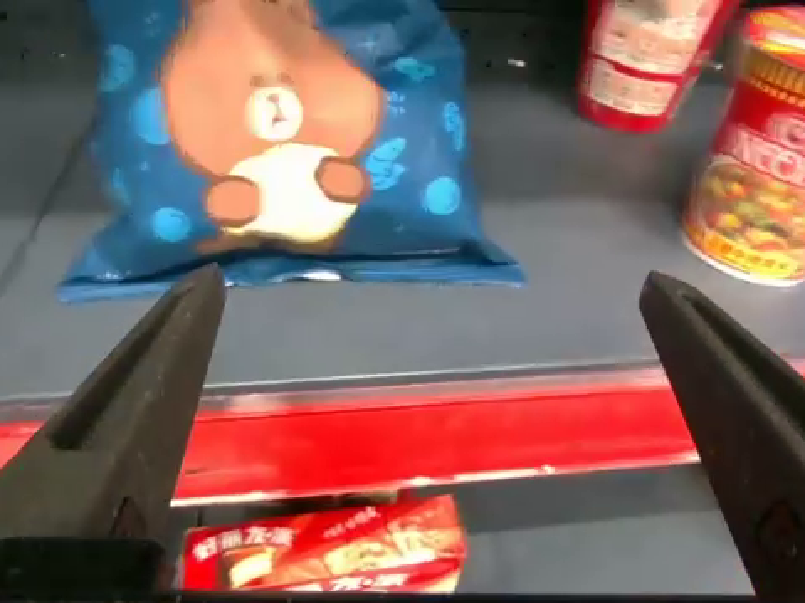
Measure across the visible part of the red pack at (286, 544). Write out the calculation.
Actual span ≈ 25.3 cm
Opposite edges: (184, 544), (464, 544)
Span in pixels = 464 - 184 = 280 px
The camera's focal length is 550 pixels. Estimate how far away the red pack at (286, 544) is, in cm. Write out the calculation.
Distance from the camera = focal length × actual span / span in pixels = 550 × 25.3 / 280 = 49.7 cm
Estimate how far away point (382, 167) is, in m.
0.25
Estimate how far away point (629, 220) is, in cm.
31.7
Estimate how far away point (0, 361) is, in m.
0.22
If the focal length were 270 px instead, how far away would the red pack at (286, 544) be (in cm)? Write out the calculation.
Distance from the camera = focal length × actual span / span in pixels = 270 × 25.3 / 280 = 24.4 cm
